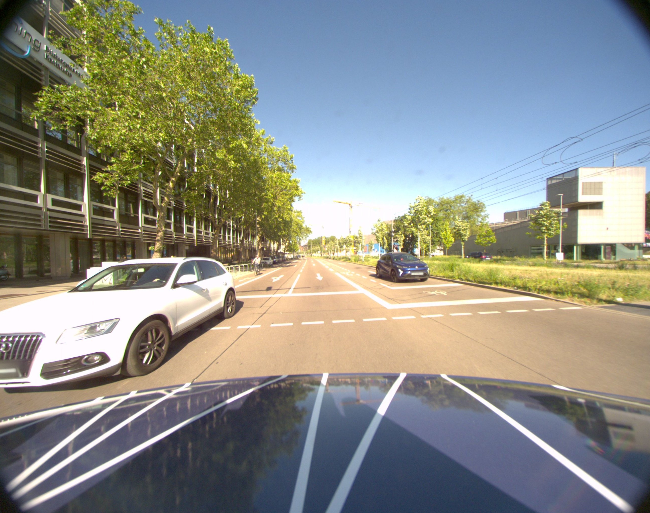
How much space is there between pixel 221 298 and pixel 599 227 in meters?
50.3

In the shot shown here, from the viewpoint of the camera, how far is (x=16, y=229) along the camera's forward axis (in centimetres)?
1258

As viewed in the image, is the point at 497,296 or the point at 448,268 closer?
the point at 497,296

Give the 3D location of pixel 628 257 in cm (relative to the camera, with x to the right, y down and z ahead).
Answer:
(3838, 16, 2879)

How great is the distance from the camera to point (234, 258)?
1981 inches

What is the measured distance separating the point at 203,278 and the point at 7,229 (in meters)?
15.6

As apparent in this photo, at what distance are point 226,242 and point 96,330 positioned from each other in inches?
1671

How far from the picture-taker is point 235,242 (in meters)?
47.3

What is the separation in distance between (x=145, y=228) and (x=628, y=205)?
61.3m

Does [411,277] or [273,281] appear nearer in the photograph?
[411,277]

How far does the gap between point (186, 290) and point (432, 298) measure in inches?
298

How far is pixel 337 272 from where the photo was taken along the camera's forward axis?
21.0 metres

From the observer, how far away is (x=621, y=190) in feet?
107

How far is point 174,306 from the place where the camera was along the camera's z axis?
3.83 m

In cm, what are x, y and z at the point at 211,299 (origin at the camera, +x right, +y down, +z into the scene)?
(-250, 95, 503)

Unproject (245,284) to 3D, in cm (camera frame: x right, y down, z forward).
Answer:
(-500, 178, 1451)

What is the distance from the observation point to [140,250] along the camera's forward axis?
22.7 meters

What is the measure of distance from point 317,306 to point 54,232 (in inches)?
720

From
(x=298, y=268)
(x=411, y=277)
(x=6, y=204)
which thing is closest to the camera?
(x=411, y=277)

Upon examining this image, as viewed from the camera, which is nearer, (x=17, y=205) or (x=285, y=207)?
(x=17, y=205)

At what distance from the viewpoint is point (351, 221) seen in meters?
53.2

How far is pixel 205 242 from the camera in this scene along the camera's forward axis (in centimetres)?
3332

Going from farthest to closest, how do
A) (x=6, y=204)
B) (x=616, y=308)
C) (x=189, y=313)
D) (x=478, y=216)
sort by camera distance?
(x=478, y=216) → (x=6, y=204) → (x=616, y=308) → (x=189, y=313)
